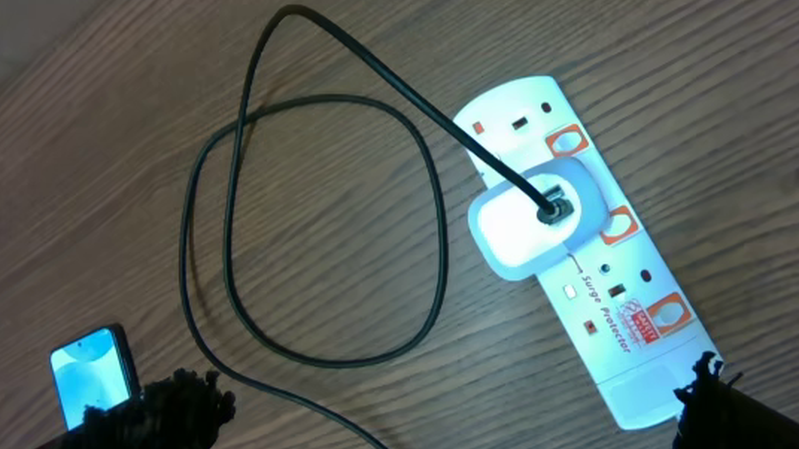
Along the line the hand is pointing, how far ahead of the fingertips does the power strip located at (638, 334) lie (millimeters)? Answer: The power strip: 140 mm.
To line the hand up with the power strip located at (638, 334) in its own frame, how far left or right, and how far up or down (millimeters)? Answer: Go 99 mm right and 92 mm down.
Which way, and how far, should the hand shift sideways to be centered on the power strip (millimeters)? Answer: Looks like 99 mm right.
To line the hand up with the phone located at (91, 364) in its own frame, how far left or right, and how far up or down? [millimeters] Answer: Move 293 mm left and 193 mm down.
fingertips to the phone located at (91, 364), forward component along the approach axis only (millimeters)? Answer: 230 mm in the pointing direction.
